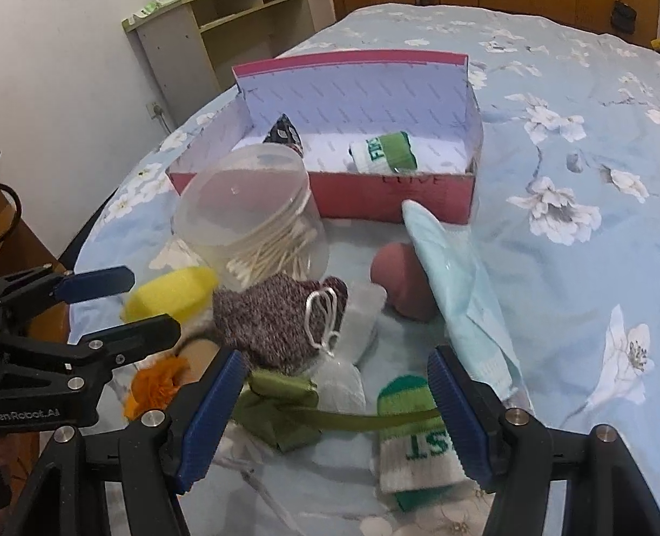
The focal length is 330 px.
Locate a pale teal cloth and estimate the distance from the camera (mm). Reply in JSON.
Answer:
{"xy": [456, 280], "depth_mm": 155}

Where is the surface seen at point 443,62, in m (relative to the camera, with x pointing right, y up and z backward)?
(0.111, 0.204, -0.271)

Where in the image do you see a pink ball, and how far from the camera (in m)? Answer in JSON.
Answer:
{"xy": [399, 280], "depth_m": 0.193}

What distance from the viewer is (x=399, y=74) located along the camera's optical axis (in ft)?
0.986

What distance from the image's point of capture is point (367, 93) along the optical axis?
0.333 metres

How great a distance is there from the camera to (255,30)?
5.720ft

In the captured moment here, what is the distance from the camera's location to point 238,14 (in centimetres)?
119.5

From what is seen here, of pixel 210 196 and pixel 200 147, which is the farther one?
pixel 200 147

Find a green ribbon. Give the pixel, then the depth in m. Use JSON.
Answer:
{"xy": [283, 415], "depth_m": 0.157}

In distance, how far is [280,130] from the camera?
313 millimetres

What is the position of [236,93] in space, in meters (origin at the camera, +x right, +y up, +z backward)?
(-0.180, 0.330, -0.552)

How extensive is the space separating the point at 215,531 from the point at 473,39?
89.7 cm

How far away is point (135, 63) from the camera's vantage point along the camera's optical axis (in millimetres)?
1125

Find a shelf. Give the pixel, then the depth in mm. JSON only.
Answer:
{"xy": [229, 26], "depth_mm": 1529}

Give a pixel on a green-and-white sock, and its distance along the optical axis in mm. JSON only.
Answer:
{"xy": [413, 436], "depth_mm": 132}

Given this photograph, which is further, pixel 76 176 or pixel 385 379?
pixel 76 176

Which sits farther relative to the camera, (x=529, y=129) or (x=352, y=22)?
(x=352, y=22)

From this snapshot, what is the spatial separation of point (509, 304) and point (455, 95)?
232 mm

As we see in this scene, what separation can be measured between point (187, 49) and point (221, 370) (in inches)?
58.35

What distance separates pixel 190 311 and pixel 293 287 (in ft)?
0.208

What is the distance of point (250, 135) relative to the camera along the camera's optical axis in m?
0.395

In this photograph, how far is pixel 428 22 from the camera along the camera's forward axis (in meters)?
0.736
